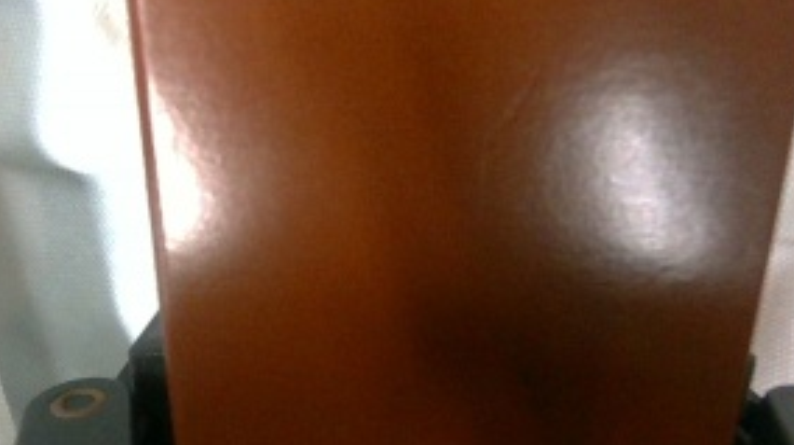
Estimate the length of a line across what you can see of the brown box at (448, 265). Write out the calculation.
Physical size ≈ 5.8 cm
Edge pixels: (157, 265), (764, 265)
Size in the image = 764 − 157 = 607 px
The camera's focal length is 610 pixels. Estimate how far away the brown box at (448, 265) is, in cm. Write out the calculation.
Depth = focal length × physical size ÷ size in the image = 610 × 5.8 ÷ 607 = 5.8 cm
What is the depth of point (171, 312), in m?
0.061
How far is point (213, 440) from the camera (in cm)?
6.5
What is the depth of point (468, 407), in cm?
6.3
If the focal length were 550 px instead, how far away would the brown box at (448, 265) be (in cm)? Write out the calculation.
Depth = focal length × physical size ÷ size in the image = 550 × 5.8 ÷ 607 = 5.3 cm
